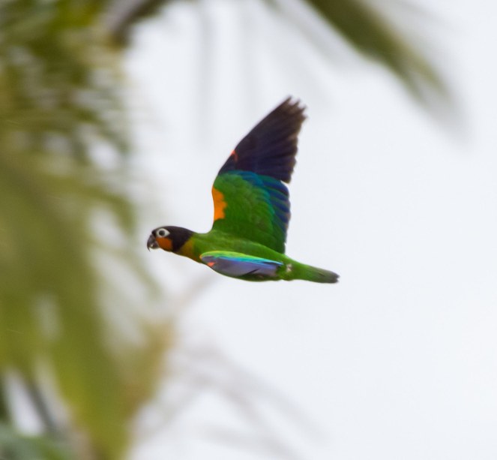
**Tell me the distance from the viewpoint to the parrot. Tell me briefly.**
Looks like 1.74 m.

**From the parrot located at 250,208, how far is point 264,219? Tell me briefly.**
Approximately 0.07 m.

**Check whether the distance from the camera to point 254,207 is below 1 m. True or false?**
false

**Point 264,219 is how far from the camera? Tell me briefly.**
It's roughly 1.67 m from the lens.

